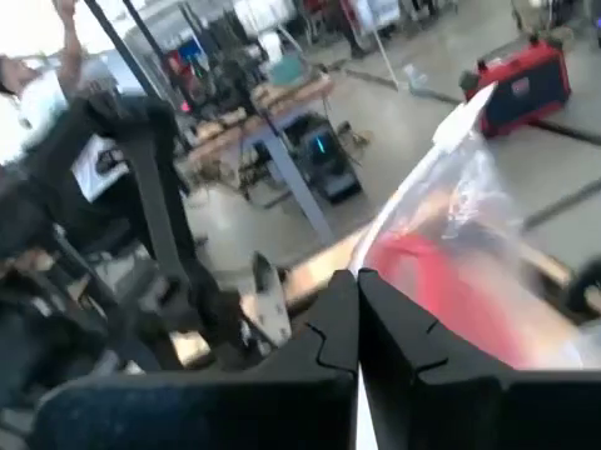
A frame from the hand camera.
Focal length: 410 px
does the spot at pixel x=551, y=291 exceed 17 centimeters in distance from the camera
Yes
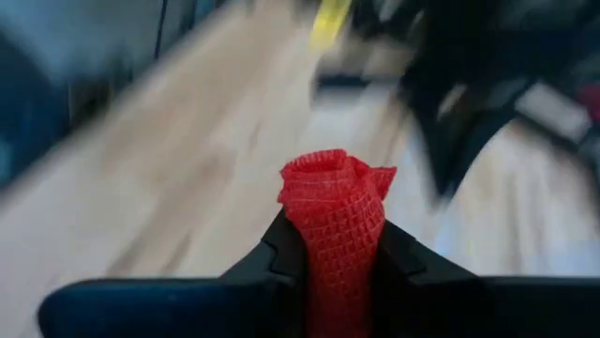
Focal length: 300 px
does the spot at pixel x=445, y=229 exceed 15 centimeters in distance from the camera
Yes
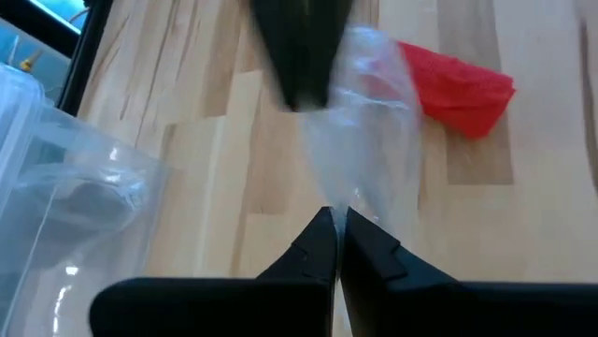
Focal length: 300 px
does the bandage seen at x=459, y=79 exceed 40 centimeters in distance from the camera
No
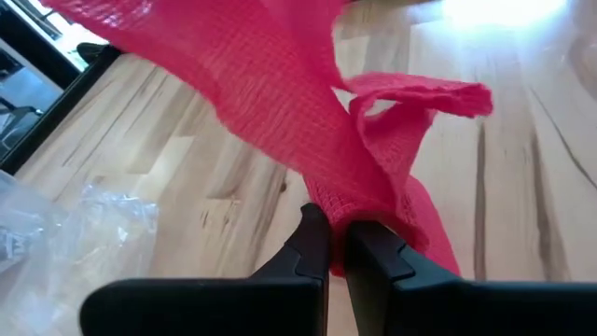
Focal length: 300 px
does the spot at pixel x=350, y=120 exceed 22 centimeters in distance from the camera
No
